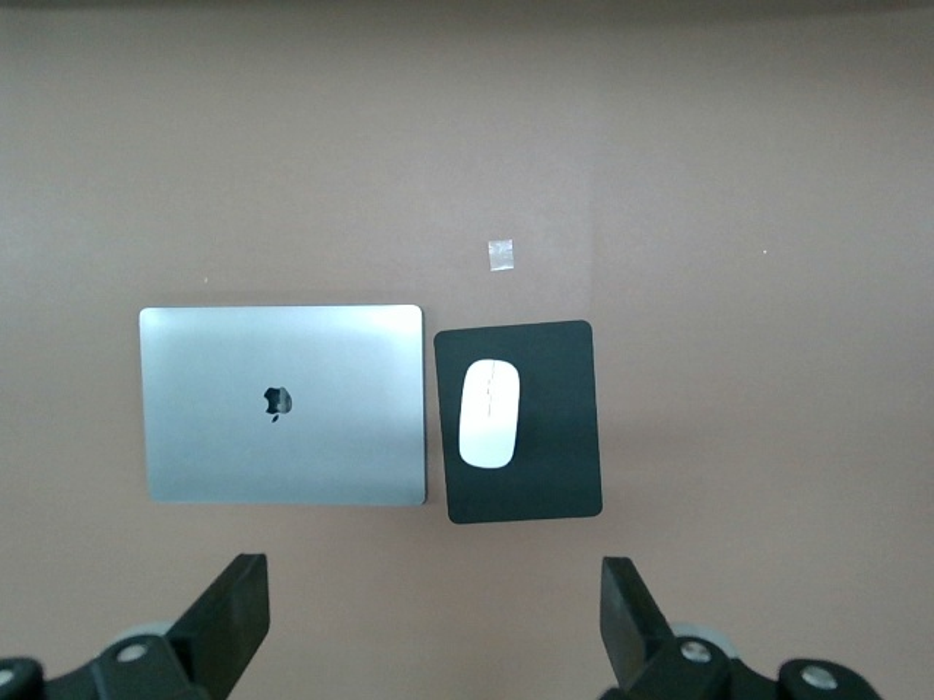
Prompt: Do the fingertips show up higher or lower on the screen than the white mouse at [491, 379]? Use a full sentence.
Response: In the photo, the fingertips appear lower than the white mouse at [491, 379].

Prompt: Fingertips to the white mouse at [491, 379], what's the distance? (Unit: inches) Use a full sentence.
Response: The white mouse at [491, 379] is located 16.4 inches from the end effector's fingertips.

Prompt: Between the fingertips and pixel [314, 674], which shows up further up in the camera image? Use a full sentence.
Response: The fingertips are further up in the camera image.

